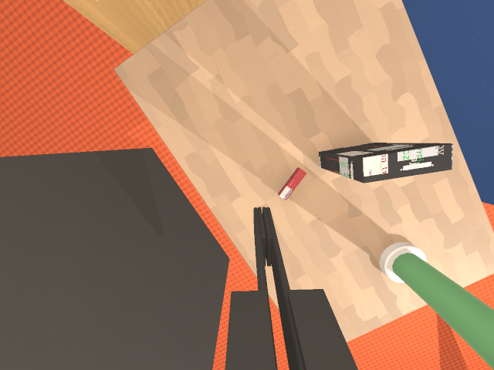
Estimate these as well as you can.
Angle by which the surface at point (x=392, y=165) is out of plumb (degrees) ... 90
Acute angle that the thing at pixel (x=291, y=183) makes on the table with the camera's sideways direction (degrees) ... 55
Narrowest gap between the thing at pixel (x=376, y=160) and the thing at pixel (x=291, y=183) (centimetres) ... 3.2
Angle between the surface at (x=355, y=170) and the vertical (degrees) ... 0
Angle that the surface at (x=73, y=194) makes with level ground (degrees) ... 90
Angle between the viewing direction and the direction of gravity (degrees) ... 12
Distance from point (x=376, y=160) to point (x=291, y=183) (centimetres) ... 17.1
